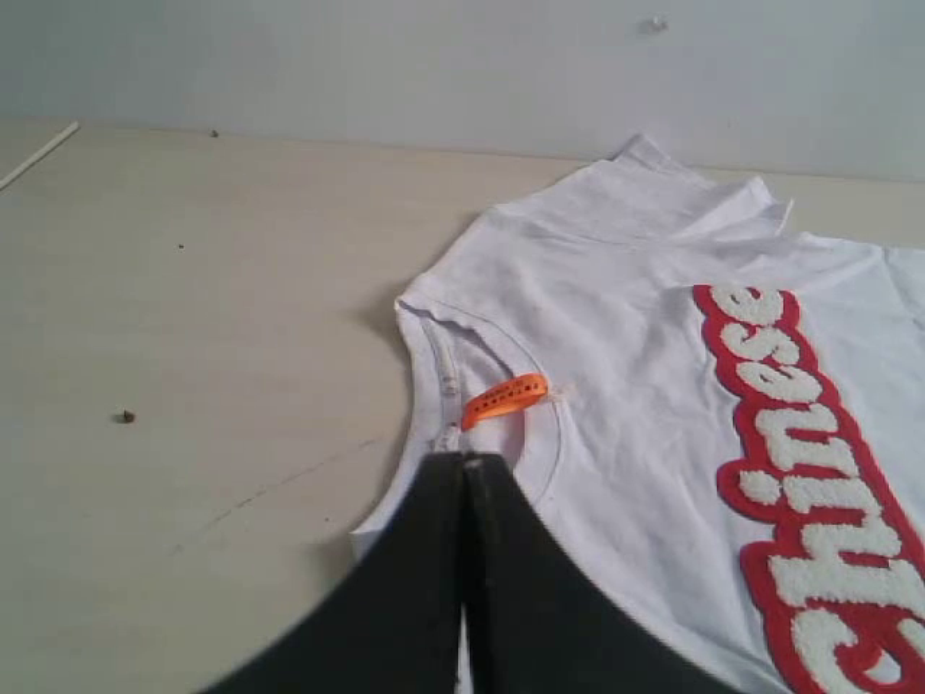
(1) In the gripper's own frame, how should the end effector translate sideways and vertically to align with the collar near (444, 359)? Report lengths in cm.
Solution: left 1.1 centimetres, down 9.8 centimetres
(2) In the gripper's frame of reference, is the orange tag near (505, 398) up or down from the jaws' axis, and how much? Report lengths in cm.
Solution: down 9.8 centimetres
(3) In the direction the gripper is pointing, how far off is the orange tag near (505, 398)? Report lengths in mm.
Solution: 229 millimetres
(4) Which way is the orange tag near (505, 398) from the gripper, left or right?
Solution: right
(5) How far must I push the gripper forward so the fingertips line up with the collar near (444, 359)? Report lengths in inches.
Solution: 10.9 inches
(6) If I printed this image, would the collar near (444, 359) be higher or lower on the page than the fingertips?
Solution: higher
